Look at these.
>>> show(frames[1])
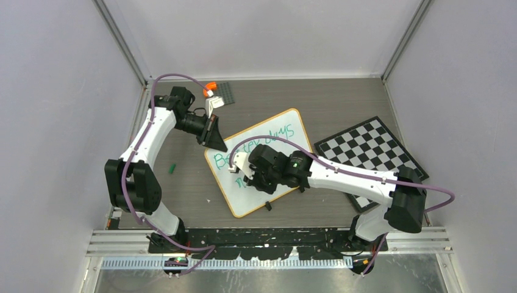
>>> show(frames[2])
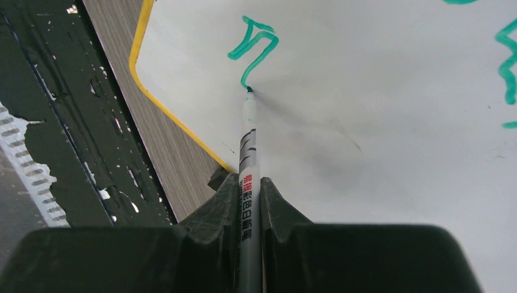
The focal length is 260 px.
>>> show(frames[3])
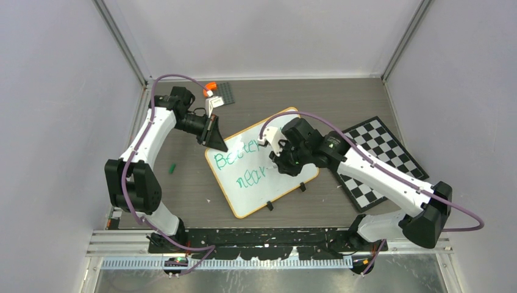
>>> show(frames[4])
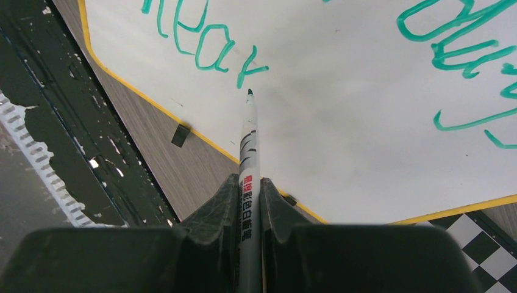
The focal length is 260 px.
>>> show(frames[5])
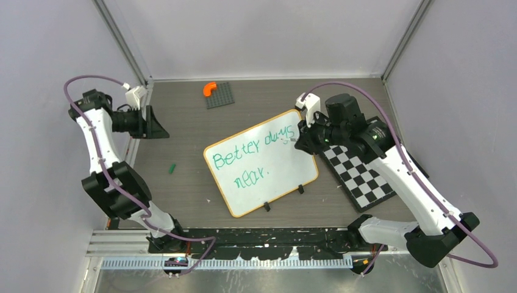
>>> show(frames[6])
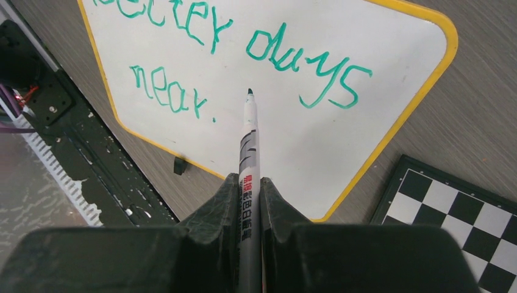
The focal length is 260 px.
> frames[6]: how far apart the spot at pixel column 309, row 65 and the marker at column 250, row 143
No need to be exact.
Just about 5 inches.
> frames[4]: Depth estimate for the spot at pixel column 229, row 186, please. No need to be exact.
Close to 5 inches.
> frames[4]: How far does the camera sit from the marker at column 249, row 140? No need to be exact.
Roughly 5 inches.
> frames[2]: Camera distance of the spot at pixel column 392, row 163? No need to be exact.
Estimated at 6 inches.
